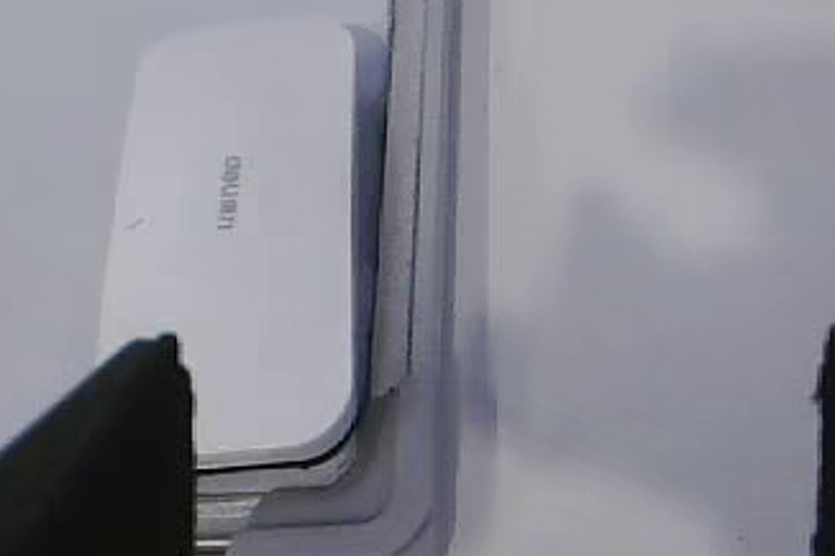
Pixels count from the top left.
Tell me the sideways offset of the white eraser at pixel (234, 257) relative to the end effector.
6.4 centimetres left

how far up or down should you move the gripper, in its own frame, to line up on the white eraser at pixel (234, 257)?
8.4 centimetres down

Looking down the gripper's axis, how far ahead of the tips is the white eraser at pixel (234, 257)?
18.2 centimetres

